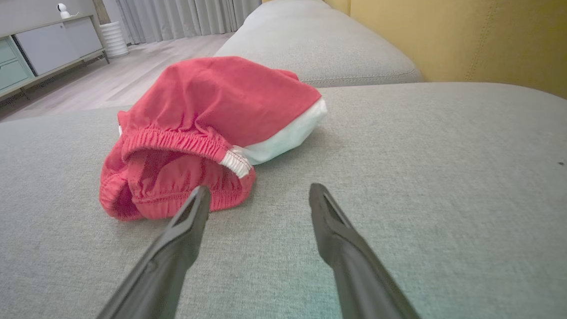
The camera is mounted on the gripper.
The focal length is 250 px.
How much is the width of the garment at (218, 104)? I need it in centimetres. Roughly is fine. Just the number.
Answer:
10
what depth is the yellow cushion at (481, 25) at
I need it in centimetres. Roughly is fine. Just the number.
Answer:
42
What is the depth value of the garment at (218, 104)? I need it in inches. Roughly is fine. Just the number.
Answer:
7
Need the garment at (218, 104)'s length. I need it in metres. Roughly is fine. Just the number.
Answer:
0.16
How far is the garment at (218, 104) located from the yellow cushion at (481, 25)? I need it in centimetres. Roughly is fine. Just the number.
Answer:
53
